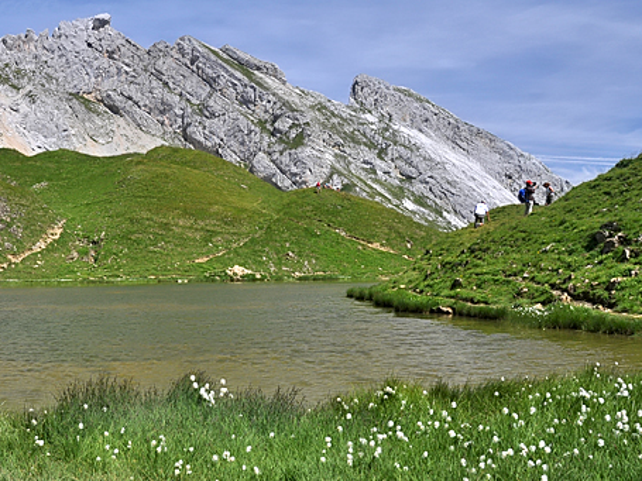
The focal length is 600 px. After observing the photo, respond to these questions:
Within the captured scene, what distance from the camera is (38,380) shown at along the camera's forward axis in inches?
690

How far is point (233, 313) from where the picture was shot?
129ft

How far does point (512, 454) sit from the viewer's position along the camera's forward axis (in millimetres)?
9034

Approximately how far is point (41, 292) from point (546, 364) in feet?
169

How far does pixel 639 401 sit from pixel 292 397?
6.81 metres

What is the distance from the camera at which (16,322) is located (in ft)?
106

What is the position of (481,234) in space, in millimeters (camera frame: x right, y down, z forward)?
(12821, -362, 50559)

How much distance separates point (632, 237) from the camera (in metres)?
35.8

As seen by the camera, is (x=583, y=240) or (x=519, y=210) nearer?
(x=583, y=240)

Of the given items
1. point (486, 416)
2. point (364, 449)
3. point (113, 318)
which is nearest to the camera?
point (364, 449)

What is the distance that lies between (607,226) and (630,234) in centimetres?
216

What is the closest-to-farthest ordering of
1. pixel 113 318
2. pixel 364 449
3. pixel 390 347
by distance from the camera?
pixel 364 449 → pixel 390 347 → pixel 113 318

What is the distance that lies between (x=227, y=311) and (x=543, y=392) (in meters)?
30.0

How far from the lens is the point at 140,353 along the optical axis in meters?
23.2

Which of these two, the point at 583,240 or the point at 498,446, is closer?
the point at 498,446

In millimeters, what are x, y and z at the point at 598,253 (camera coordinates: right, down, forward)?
(15787, 816, 36624)

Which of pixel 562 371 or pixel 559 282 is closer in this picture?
pixel 562 371

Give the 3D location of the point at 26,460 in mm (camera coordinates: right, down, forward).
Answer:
(-4798, 3589, 9174)

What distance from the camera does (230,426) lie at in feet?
35.1

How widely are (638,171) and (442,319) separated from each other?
22.8m

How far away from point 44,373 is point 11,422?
8472 millimetres

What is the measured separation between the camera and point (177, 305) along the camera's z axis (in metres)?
45.3

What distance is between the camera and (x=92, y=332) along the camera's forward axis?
28901 millimetres
